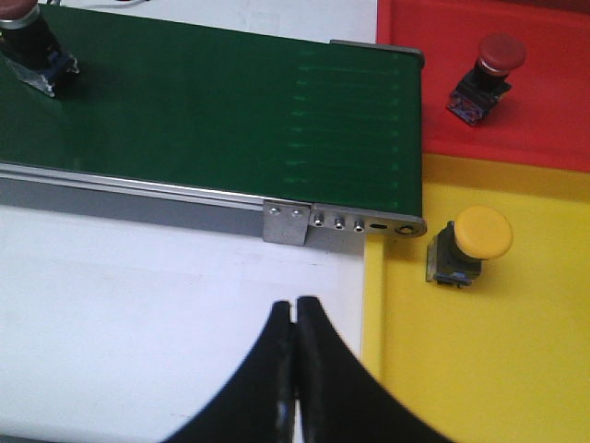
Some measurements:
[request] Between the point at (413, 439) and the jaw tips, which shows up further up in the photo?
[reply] the jaw tips
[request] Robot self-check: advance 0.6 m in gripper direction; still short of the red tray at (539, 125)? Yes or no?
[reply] no
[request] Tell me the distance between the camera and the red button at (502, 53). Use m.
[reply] 0.370 m
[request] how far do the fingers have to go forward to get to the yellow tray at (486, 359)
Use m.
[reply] 0.179 m
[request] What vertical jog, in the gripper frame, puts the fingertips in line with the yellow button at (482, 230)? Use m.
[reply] down by 0.047 m
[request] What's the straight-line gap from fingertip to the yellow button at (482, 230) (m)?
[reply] 0.222 m
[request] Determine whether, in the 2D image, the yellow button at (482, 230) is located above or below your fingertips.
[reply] above
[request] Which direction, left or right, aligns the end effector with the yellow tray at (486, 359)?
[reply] right
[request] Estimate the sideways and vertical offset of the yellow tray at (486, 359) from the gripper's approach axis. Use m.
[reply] right by 0.138 m and down by 0.149 m
